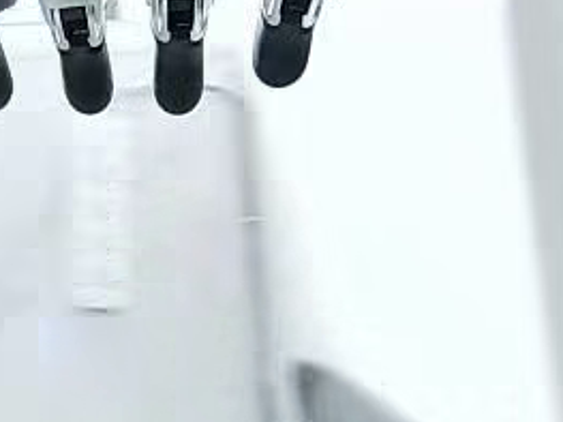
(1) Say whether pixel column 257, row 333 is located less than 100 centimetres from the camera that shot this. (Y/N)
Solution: Y
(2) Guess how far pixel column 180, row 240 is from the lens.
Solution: 82.3 centimetres
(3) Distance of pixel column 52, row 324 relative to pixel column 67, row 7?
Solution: 71.0 centimetres
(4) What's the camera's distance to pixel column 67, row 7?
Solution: 15.9 centimetres
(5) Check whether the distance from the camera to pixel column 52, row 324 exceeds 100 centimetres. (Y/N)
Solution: N
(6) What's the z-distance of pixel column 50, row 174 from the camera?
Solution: 80.2 centimetres
